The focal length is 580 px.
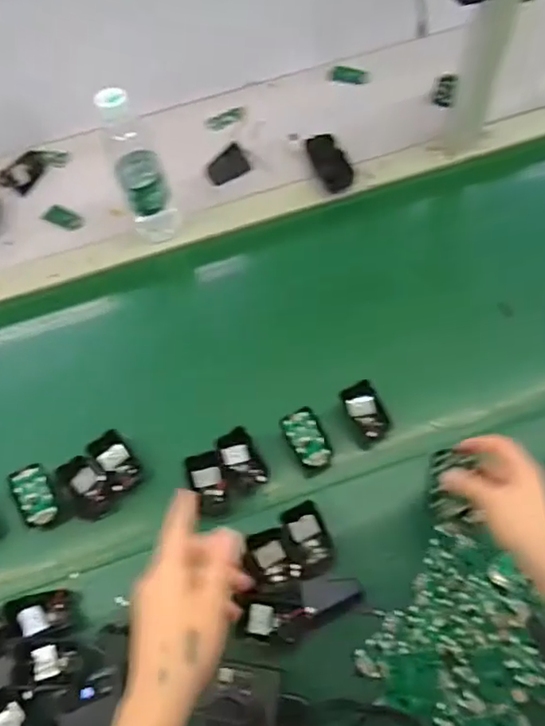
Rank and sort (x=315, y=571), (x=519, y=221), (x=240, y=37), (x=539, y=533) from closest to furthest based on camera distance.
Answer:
(x=539, y=533) → (x=315, y=571) → (x=519, y=221) → (x=240, y=37)

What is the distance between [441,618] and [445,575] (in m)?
0.043

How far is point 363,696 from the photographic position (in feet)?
1.937

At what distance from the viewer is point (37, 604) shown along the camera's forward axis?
626 millimetres

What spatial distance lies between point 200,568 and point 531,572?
0.285m

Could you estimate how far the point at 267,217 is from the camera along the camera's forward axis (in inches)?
33.90

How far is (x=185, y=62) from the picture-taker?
1047mm

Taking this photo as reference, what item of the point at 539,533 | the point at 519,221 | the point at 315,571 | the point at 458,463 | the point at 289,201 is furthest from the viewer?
the point at 289,201

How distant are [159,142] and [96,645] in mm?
713

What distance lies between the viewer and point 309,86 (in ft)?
3.309

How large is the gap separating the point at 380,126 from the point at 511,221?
0.267m

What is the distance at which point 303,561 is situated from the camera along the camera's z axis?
2.100 ft

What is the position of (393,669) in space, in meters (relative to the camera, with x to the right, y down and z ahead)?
(0.123, 0.313, 0.595)

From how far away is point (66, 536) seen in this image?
682 mm

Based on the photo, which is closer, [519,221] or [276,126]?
[519,221]

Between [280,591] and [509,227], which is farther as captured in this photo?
[509,227]

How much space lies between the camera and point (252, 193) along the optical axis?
87.0cm

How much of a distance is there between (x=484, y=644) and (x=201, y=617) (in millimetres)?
343

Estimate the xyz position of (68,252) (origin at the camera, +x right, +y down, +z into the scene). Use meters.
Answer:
(-0.304, -0.164, 0.867)

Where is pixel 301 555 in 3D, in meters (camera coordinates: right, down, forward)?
(0.032, 0.212, 0.643)

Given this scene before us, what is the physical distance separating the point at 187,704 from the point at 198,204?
0.671m

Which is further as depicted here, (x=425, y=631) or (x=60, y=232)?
(x=60, y=232)

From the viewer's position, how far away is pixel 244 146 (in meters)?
0.921
